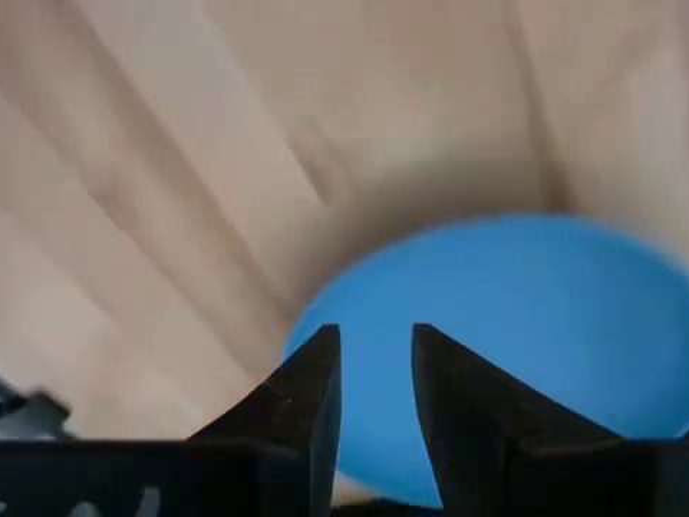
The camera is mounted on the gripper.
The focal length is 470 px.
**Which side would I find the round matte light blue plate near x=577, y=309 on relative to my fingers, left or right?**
right

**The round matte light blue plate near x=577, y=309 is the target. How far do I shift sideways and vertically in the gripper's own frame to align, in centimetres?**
right: 10.0 cm, then down: 4.1 cm

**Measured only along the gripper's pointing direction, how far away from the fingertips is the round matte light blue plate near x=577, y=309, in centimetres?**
9.8 cm

